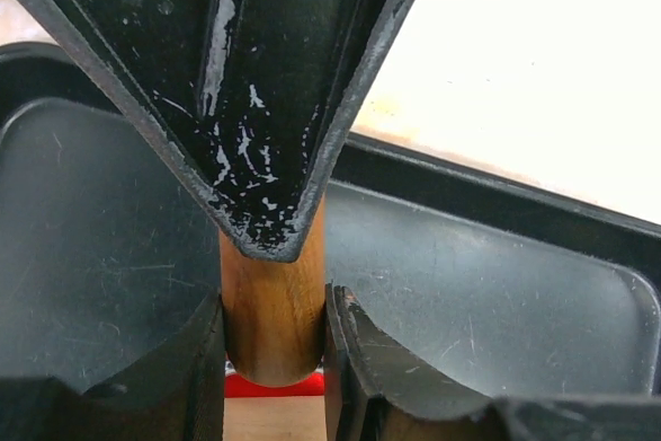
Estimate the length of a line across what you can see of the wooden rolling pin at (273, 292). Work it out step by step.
True size ≈ 2.6 cm
Endpoints: (222, 294), (324, 292)
Size in the image = √((324 − 222)² + (294 − 292)²) = 102 px
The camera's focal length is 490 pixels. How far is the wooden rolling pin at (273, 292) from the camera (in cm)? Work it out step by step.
Distance = focal length × true size / size in the image = 490 × 2.6 / 102 = 12.5 cm
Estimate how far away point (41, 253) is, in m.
0.212
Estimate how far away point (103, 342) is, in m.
0.208
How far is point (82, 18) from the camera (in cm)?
6.9
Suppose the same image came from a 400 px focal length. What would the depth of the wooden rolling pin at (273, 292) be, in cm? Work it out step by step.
Distance = focal length × true size / size in the image = 400 × 2.6 / 102 = 10.2 cm
